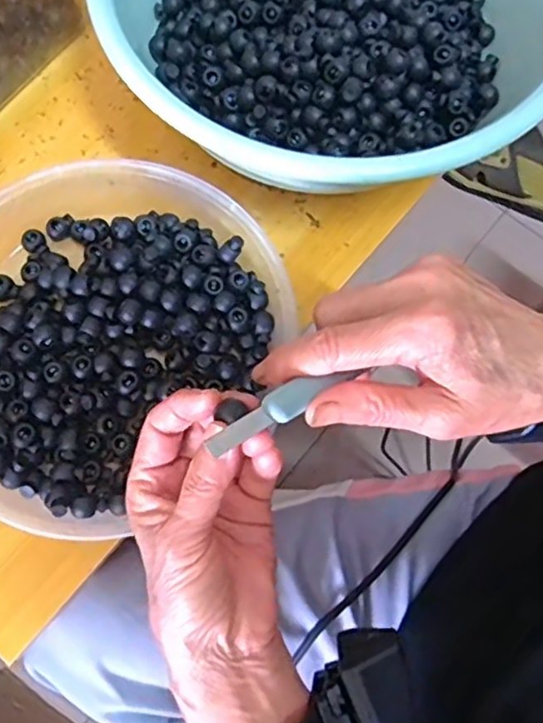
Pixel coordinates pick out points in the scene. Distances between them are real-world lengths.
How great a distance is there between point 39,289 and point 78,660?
0.227 m

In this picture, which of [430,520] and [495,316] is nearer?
[495,316]

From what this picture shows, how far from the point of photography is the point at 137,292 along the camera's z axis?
38.3 cm

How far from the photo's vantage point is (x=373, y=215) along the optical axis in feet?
1.433

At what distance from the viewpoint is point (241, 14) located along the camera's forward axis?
432 mm

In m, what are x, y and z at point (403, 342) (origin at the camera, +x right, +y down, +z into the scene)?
(0.051, -0.008, 0.255)

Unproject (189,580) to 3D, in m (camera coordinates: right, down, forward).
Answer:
(-0.034, 0.089, 0.257)

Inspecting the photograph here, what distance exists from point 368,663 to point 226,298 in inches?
8.34

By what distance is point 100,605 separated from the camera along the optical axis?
371 millimetres

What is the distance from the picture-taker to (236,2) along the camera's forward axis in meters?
0.435

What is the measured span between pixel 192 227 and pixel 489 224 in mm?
738

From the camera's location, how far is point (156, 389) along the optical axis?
15.01 inches

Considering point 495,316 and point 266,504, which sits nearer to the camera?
point 495,316

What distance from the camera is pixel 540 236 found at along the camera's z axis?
1.008m

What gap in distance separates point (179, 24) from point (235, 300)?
21.3 cm

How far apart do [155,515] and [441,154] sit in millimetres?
242

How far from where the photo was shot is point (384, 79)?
1.315ft

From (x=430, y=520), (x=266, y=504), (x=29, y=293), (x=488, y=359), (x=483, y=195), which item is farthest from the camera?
(x=483, y=195)

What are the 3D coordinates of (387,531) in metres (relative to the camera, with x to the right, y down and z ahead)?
(0.076, 0.113, 0.434)

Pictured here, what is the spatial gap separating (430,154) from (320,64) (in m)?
0.105

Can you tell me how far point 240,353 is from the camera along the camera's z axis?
1.295 ft

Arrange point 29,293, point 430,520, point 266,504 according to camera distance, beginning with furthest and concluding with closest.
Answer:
point 430,520, point 29,293, point 266,504
